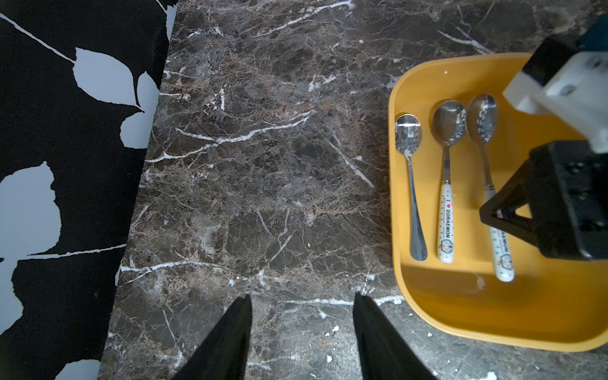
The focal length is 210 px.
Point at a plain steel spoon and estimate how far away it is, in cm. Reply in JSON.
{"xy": [408, 129], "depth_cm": 25.5}
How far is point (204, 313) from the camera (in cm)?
28.3
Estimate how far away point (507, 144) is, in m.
0.249
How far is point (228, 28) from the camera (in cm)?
38.4
